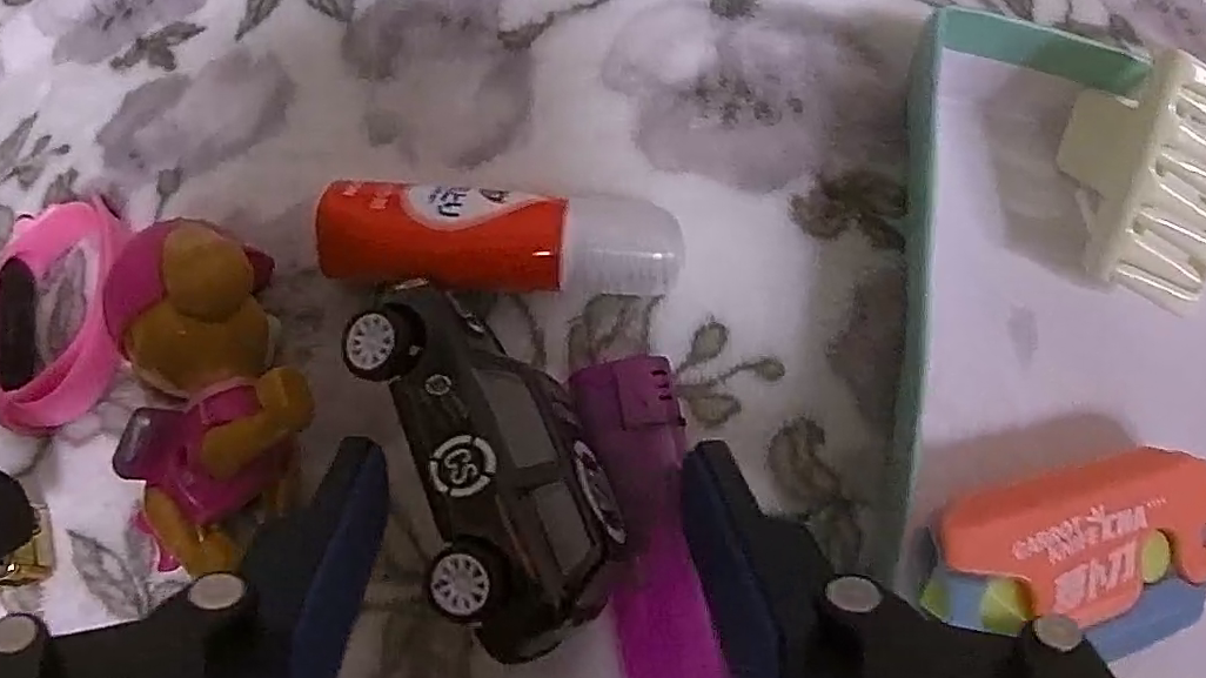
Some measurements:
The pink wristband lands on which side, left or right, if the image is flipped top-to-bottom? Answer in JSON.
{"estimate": "left"}

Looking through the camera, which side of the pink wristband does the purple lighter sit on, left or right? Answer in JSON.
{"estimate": "right"}

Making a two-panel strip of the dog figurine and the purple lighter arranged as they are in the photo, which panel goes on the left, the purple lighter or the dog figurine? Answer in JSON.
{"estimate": "the dog figurine"}

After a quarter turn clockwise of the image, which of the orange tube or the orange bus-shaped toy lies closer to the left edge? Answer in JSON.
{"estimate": "the orange bus-shaped toy"}

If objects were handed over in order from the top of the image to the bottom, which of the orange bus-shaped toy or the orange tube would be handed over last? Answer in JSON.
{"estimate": "the orange bus-shaped toy"}

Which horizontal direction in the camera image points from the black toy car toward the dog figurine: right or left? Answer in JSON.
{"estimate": "left"}

